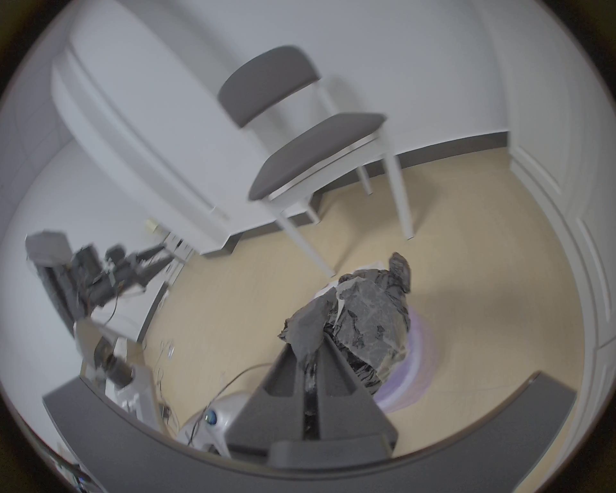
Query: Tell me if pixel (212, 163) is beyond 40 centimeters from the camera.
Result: Yes
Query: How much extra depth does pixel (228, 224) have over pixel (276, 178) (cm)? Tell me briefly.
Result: By about 86.1 centimeters.
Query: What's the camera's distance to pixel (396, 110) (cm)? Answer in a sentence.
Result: I'd say 58.0 centimeters.
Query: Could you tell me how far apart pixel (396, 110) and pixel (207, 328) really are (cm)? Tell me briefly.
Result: ~159.3 centimeters
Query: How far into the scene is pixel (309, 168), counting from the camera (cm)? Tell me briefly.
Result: About 36.4 centimeters from the camera.
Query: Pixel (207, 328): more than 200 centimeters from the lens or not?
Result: No
